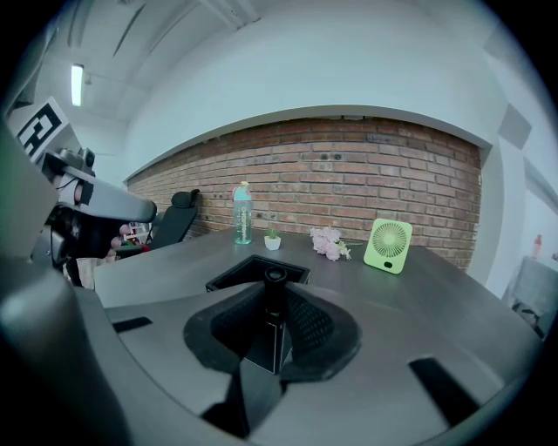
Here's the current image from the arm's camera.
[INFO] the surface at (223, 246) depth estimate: 21.2in
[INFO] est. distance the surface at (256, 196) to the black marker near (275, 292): 30.9in
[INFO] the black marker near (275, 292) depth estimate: 3.9in
